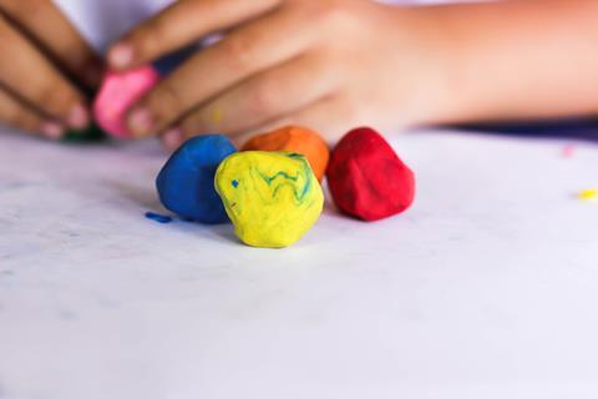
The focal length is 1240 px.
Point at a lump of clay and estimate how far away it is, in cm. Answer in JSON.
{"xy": [269, 197], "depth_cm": 35.4}
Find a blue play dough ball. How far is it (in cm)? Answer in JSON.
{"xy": [194, 180], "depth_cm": 37.5}
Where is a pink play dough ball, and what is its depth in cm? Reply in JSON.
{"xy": [121, 97], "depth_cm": 47.4}
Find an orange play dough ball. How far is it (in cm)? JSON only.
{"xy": [294, 145], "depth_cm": 39.3}
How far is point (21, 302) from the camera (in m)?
0.32
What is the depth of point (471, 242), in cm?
36.7
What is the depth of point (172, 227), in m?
0.37
